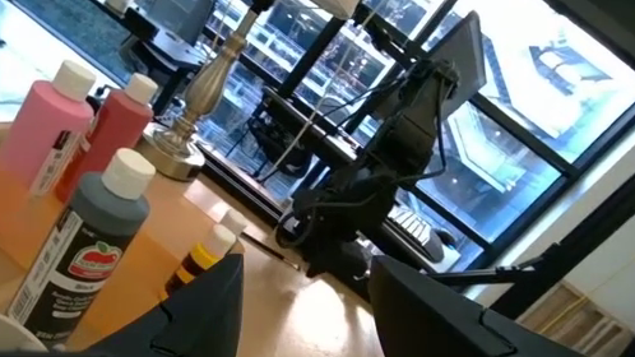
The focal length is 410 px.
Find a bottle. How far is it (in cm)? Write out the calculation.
Pixel: (101, 219)
Edges: (53, 225), (116, 264)
Size in pixels = √((116 − 53)² + (264 − 225)²) = 74 px
Real size ≈ 4.7 cm
Distance = focal length × real size ÷ size in pixels = 410 × 4.7 ÷ 74 = 26.0 cm
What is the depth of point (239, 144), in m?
3.519
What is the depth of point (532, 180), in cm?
335.5
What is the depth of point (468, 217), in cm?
352.5
